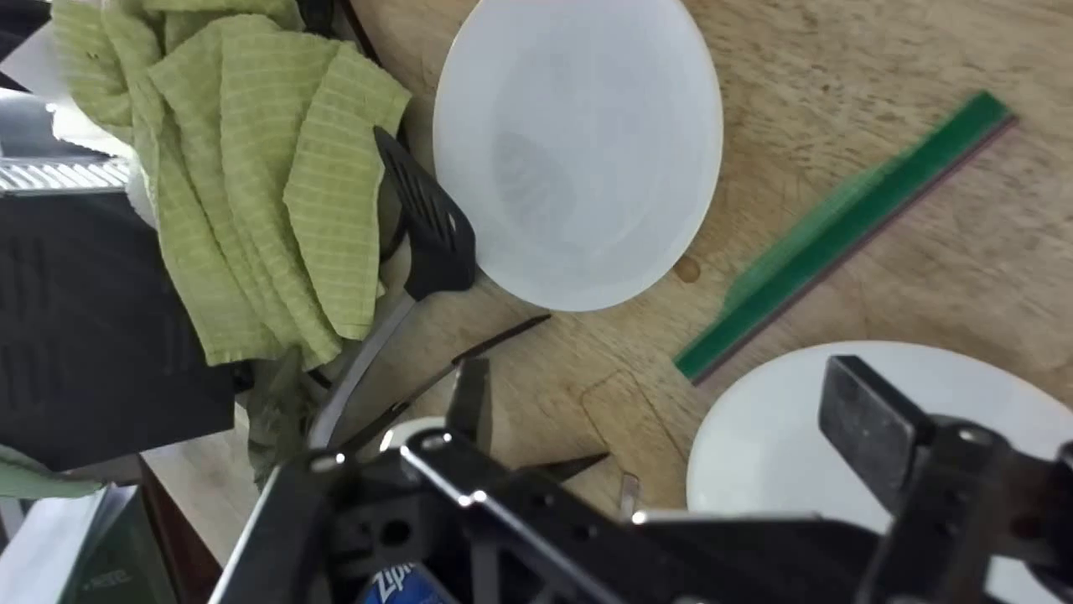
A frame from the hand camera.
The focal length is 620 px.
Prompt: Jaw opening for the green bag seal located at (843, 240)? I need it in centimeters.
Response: 2.4 cm, roughly.

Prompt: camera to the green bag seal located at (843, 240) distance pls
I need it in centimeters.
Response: About 25.3 cm from the camera.

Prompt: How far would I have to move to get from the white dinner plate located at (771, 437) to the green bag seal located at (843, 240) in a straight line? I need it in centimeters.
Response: roughly 9.2 cm

